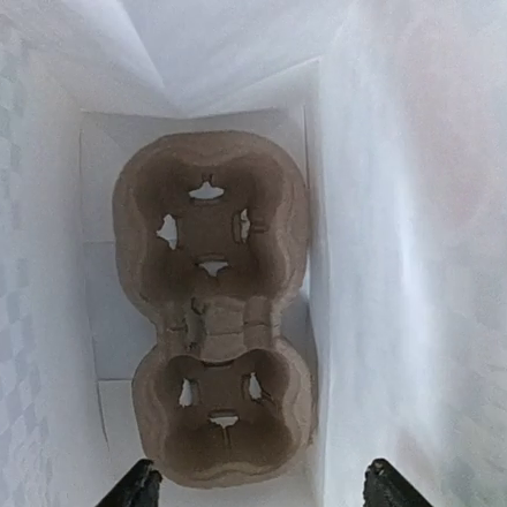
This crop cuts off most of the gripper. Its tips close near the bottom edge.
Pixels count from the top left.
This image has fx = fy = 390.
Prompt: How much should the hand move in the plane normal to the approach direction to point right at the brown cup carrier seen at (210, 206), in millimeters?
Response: 32 to the left; 27 up

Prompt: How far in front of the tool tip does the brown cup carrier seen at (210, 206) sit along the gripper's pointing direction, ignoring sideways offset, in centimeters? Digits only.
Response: 18.3

